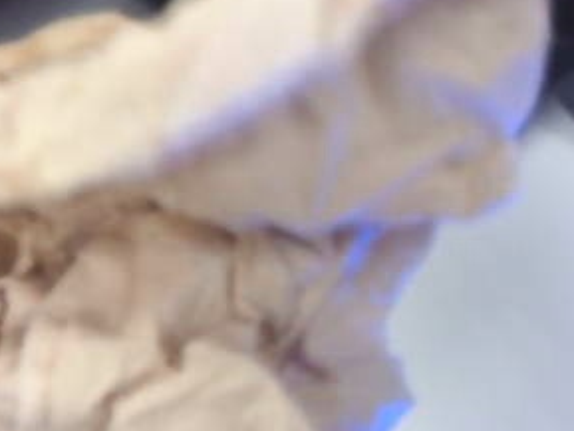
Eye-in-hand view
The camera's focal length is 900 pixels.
Point column 553, row 140 has a depth from the camera of 0.413 meters.
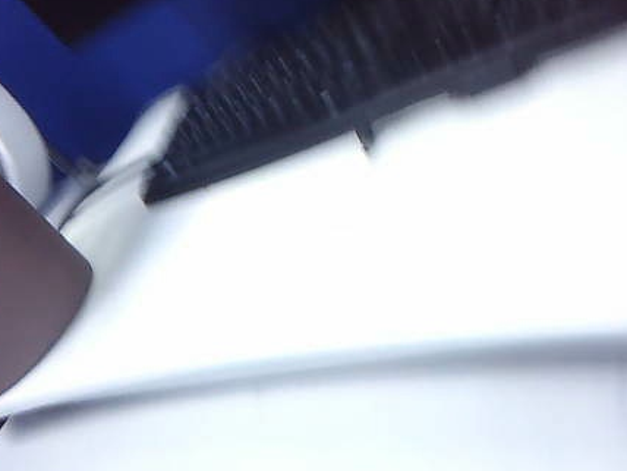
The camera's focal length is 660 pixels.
The keyboard at pixel column 410, row 53 has a depth from the camera of 0.461 meters.
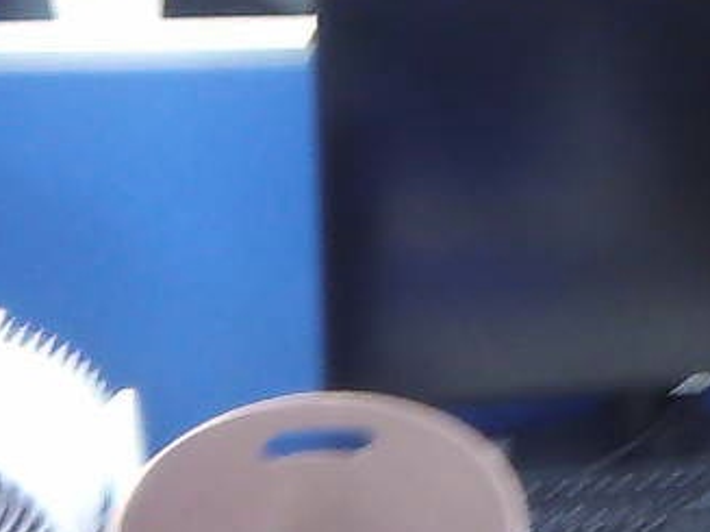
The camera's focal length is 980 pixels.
Point column 203, row 496 has a depth from the camera of 0.584 meters.
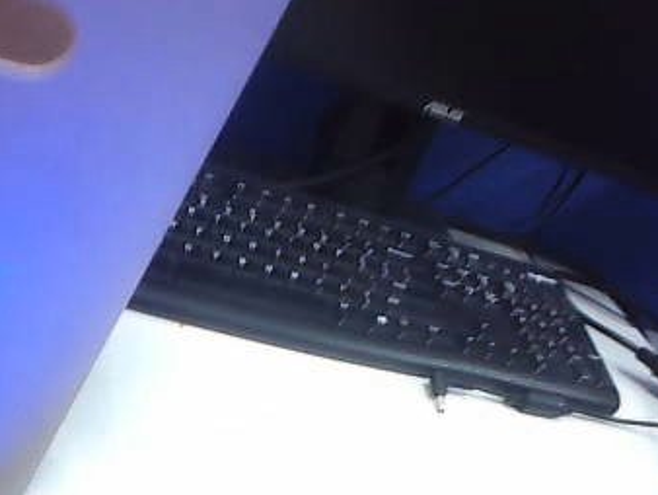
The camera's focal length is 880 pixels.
Point column 647, row 180 has a depth from the camera of 0.711 meters.
